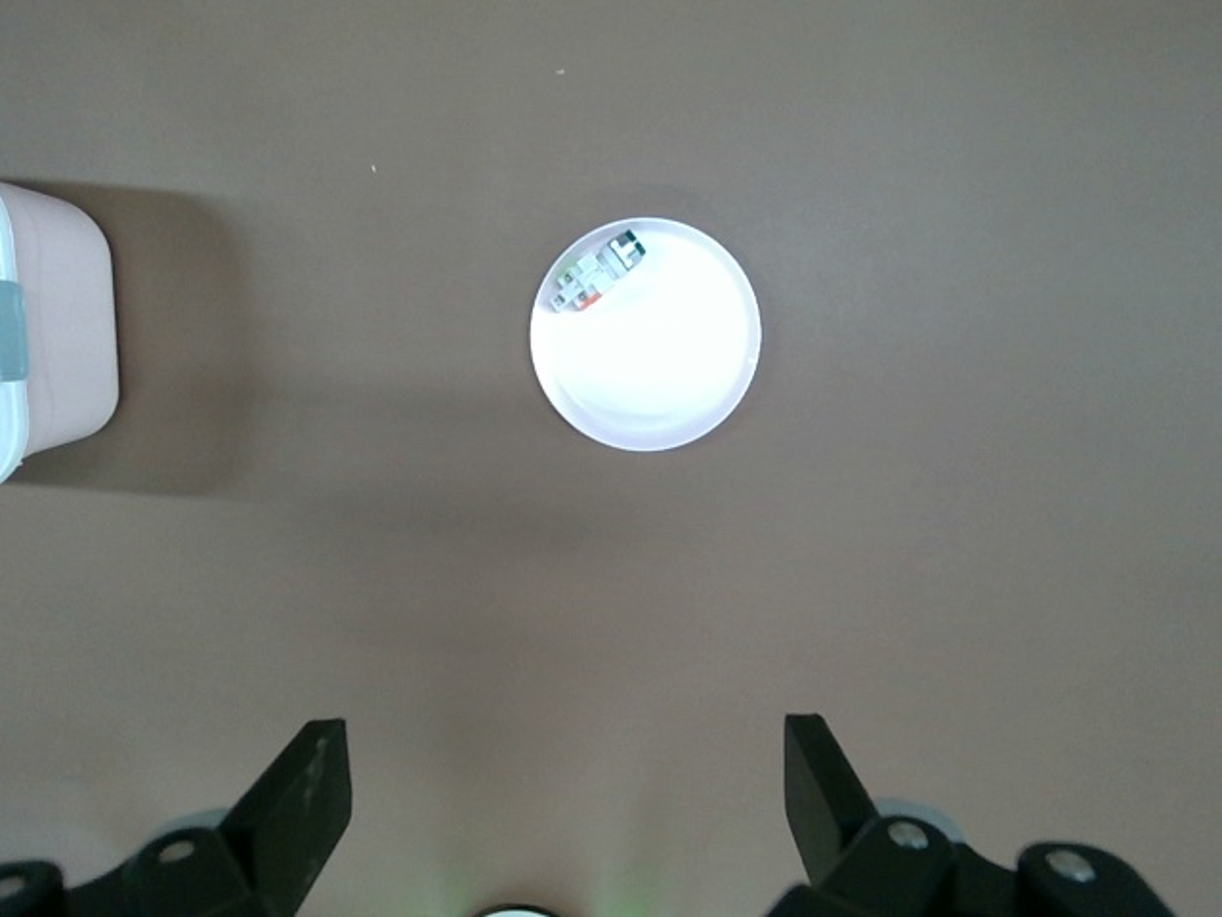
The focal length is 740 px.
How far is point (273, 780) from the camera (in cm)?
12.4
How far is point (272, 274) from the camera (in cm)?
61.2
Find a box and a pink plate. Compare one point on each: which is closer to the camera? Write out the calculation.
Box: at (48, 325), depth ≈ 52.5 cm
Pink plate: at (669, 383), depth ≈ 61.3 cm
Depths: 52.5 < 61.3
Answer: box
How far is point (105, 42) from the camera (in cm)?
58.2
